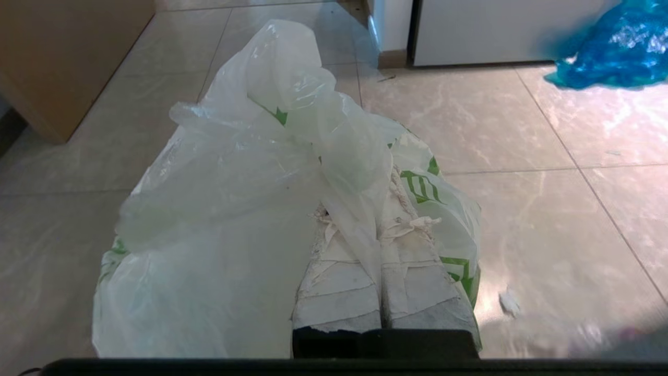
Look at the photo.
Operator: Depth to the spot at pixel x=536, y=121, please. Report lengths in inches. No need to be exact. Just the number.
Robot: 43
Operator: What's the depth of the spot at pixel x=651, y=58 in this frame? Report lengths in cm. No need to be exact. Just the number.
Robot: 115
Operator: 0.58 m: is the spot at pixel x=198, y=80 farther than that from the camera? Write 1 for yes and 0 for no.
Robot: 1
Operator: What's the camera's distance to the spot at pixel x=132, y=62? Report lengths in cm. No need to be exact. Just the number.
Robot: 145
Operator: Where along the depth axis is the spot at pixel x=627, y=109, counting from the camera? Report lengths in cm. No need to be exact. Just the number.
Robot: 113
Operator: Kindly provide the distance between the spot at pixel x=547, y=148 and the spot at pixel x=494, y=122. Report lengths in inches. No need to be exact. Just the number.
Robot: 7
